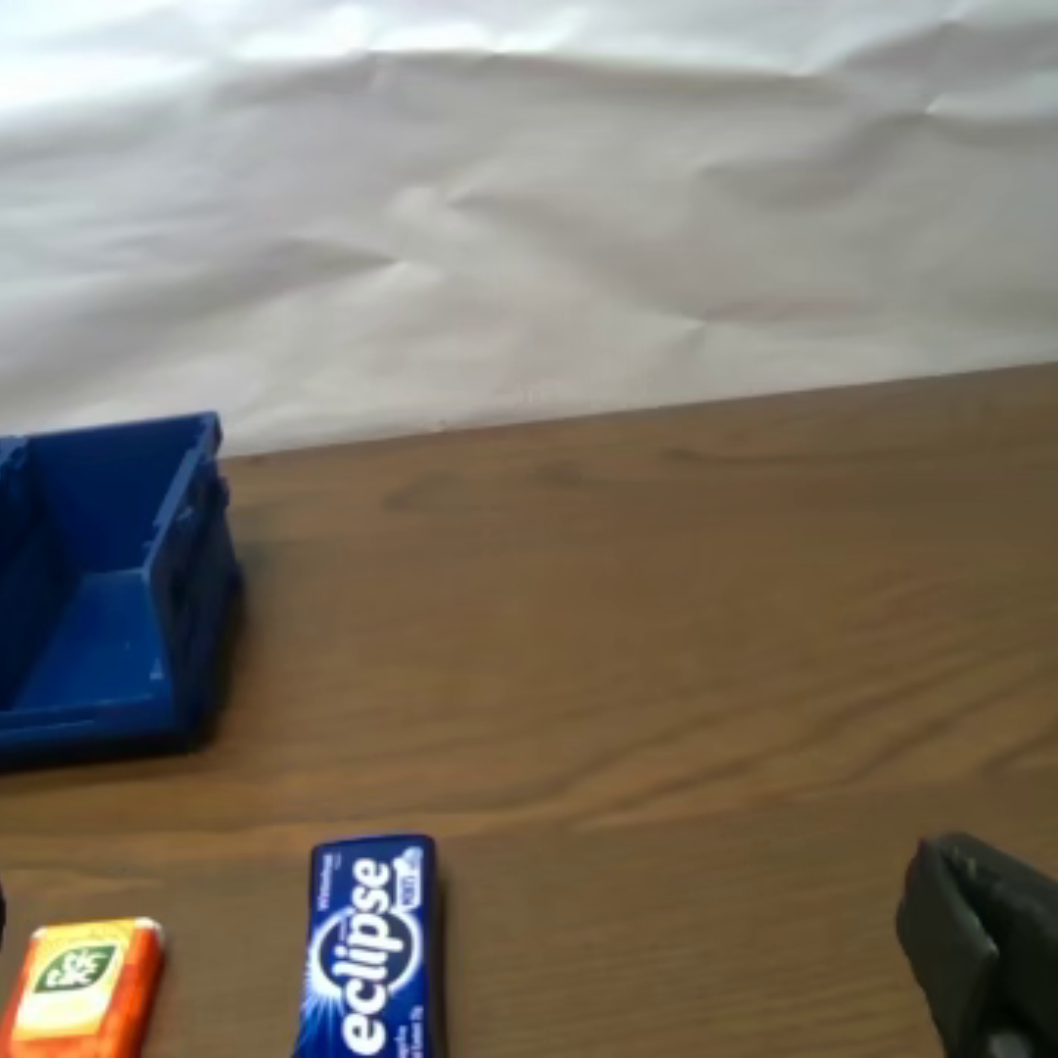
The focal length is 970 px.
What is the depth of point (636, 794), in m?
0.34
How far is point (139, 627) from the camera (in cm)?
45.1
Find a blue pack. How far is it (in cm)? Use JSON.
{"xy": [374, 915], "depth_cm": 27.2}
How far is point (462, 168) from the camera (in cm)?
54.2
